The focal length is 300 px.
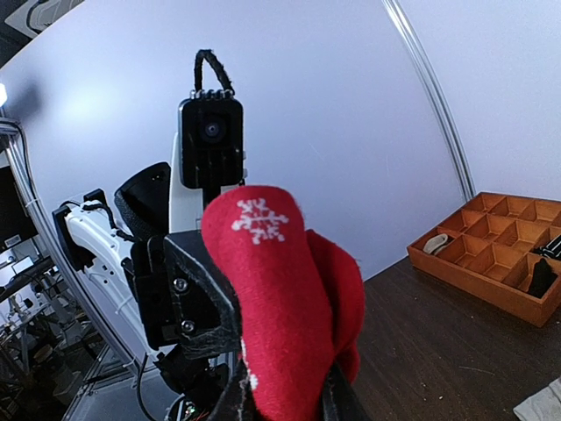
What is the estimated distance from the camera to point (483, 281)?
39.0 cm

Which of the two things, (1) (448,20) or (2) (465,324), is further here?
(1) (448,20)

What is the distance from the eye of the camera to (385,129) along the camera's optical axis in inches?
25.98

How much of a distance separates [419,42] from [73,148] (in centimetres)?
87.0

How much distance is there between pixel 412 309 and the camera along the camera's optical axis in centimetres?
48.8

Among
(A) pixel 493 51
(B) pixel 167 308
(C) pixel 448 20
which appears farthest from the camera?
(C) pixel 448 20

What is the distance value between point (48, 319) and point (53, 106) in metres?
3.770

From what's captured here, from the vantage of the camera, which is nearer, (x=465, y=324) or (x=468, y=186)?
(x=465, y=324)

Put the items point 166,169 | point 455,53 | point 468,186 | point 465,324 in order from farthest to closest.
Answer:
point 468,186 → point 455,53 → point 465,324 → point 166,169

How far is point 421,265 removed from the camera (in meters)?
0.576

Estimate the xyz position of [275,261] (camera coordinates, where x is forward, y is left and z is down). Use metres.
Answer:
(0.083, 0.002, 0.015)

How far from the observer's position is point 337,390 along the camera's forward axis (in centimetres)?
6.7

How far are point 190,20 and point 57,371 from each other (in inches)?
128.38

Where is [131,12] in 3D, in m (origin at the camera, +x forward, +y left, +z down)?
(0.521, 0.353, -0.450)

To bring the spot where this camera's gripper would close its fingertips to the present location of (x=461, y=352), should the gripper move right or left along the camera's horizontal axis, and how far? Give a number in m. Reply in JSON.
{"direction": "right", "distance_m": 0.253}

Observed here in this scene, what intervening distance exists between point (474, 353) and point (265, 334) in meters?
0.411

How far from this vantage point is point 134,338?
647mm

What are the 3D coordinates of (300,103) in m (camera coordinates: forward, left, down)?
(0.619, -0.034, -0.228)

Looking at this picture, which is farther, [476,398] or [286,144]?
[286,144]

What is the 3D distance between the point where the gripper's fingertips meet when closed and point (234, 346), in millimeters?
40

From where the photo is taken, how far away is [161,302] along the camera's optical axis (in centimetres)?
15.2

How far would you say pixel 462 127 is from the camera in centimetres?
64.1

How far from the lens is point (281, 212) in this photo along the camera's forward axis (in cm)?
9.4

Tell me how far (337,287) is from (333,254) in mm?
12

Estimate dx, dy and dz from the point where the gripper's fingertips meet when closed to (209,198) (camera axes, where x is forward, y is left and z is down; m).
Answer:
(0.077, 0.045, -0.060)

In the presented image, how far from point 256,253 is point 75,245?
0.429 metres

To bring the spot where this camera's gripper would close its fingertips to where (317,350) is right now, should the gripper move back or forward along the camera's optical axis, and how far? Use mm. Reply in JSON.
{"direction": "back", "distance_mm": 19}
